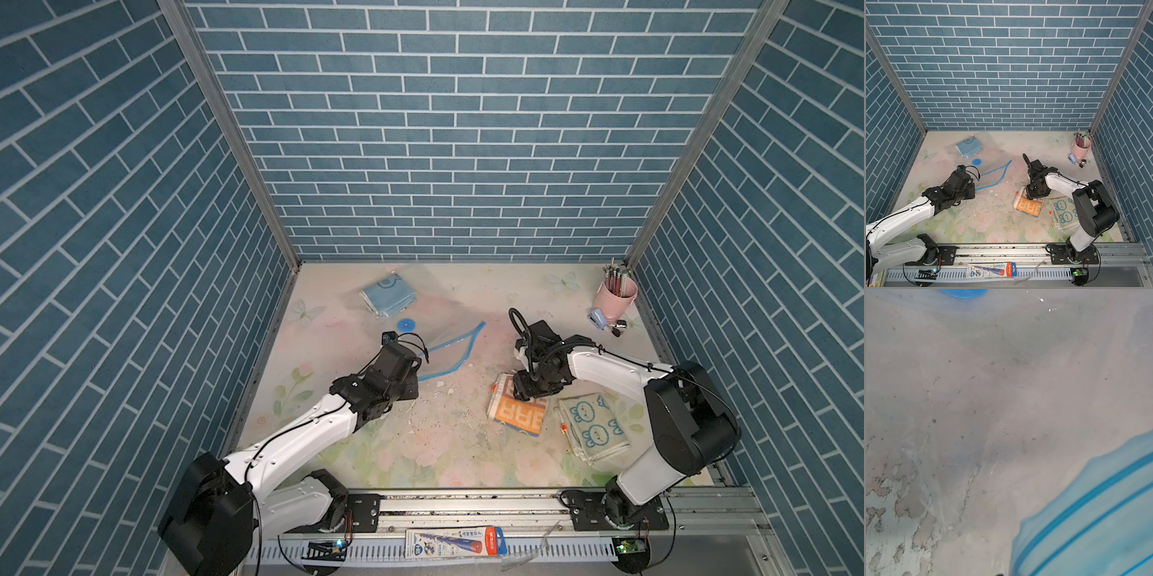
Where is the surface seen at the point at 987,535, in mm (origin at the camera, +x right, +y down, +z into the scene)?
(-17, 74, 182)

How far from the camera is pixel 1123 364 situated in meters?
0.24

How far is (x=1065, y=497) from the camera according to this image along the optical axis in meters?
0.20

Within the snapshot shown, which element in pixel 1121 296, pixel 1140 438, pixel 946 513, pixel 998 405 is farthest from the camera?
pixel 1121 296

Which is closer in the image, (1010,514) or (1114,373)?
(1010,514)

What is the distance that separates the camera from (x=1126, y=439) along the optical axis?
0.22 m

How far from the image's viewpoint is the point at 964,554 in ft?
0.58

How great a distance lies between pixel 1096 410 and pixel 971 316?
137 millimetres

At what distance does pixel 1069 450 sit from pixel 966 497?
0.09m

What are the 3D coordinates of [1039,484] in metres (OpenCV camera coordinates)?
(0.025, 0.041, 0.198)

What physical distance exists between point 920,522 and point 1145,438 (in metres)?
0.21

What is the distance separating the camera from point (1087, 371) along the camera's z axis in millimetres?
229

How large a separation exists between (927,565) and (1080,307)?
0.25 meters

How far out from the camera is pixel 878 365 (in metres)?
0.19

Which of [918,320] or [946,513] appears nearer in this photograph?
[946,513]

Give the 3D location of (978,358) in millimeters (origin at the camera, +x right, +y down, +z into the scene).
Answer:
(-27, -59, 209)

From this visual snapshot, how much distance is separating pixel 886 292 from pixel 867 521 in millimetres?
171

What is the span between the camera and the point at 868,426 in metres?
0.18

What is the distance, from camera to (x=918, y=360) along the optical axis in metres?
0.20

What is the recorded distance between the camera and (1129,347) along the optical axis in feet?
0.81

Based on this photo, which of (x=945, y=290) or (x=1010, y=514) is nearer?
(x=1010, y=514)

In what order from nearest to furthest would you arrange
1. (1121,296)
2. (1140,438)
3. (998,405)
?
1. (998,405)
2. (1140,438)
3. (1121,296)

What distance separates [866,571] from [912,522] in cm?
4.0
